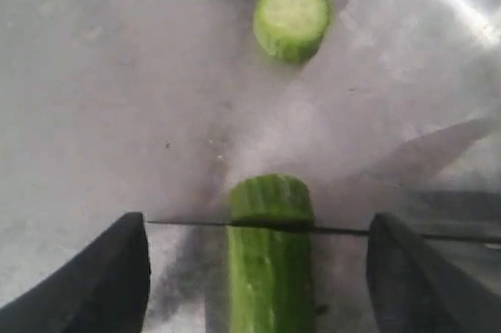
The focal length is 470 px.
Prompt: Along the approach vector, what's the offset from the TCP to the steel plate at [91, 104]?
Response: Roughly 5.3 cm.

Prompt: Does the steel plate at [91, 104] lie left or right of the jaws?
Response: Left.

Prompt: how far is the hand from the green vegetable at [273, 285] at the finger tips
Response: Roughly 1.5 cm.

